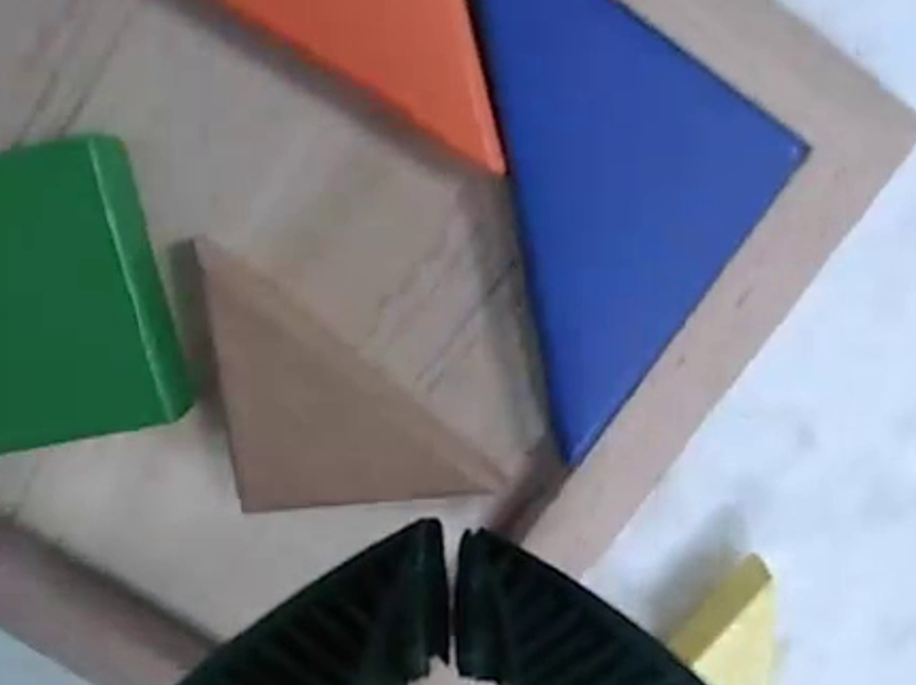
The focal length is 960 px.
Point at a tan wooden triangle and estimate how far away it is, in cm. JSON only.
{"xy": [323, 400], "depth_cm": 12.4}
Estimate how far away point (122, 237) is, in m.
0.119
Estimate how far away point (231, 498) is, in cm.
13.4
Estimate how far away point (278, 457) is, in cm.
12.6
